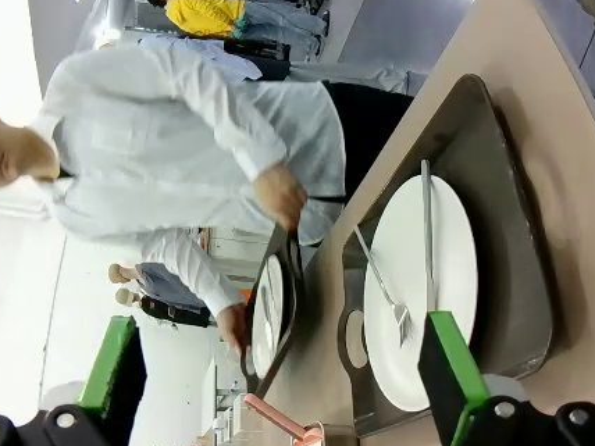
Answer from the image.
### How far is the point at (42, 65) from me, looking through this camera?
That's 3.75 m.

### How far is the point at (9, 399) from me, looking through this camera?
That's 4.23 m.

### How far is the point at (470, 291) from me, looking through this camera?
That's 0.43 m.

